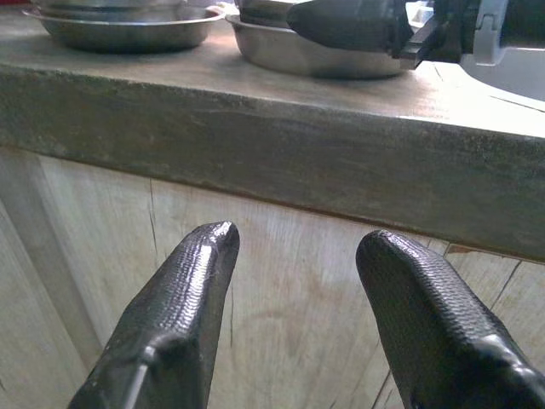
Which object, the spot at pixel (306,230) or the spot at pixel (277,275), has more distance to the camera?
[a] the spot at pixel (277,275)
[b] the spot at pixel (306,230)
a
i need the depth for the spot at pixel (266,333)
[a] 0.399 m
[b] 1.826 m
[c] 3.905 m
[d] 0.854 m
a
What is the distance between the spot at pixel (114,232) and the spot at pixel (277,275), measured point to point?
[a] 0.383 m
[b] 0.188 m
b
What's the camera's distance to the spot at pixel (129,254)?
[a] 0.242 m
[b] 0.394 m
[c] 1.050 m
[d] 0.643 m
b
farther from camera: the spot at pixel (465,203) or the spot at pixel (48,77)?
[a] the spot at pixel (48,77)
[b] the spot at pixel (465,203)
a
